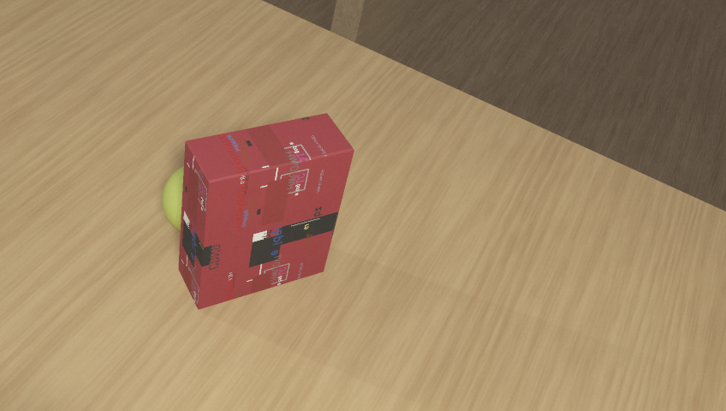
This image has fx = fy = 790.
Operator: will need to grip the box at column 260, row 206, how wide is it
Use millimetres.
Robot: approximately 79 millimeters
Operator: What distance is the box at column 260, row 206 from the camera at in millimetres?
Robot: approximately 362 millimeters
